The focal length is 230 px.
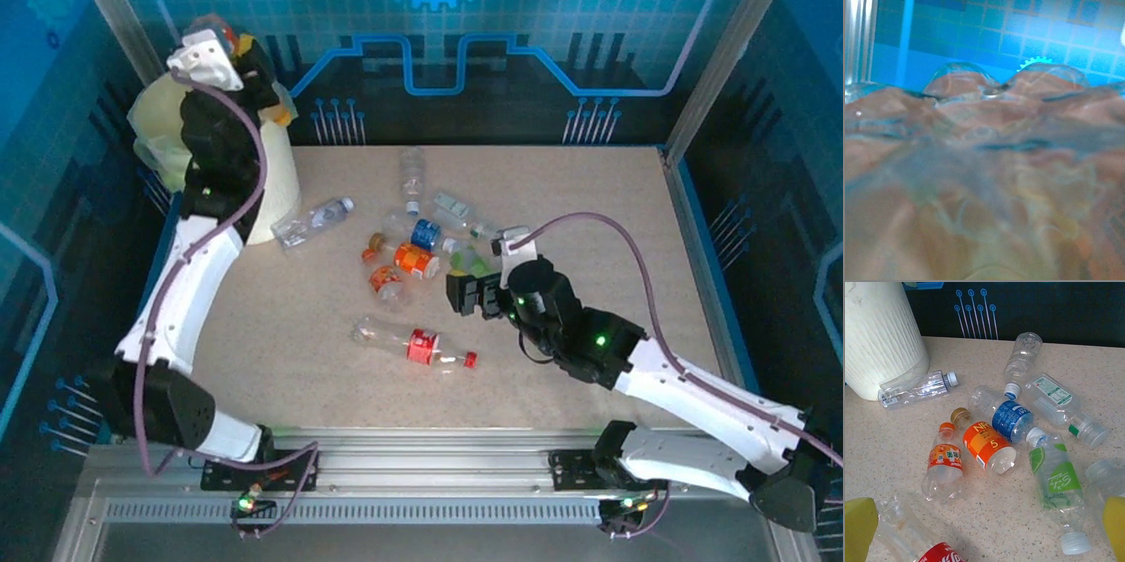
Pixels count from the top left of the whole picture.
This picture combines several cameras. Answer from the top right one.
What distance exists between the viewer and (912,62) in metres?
0.41

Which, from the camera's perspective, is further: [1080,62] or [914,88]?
[914,88]

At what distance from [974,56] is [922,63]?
0.313 feet

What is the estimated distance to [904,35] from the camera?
409 mm

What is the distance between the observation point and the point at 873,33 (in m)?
0.41

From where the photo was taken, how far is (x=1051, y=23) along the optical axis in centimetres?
36.7

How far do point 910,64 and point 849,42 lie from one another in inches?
4.14

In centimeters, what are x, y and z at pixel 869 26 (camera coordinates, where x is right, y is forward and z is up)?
(-20.5, 40.7, 20.2)

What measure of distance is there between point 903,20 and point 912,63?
7.6cm

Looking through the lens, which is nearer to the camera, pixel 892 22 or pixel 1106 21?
pixel 1106 21

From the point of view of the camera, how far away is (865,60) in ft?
1.38

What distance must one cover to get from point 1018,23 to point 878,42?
25.6 centimetres

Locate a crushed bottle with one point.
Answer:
(993, 175)

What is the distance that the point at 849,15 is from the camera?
38.8cm

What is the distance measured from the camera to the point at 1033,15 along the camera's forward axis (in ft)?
1.21

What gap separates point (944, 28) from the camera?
1.297ft

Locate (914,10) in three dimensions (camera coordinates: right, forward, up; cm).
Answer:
(-12.3, 39.8, 22.7)
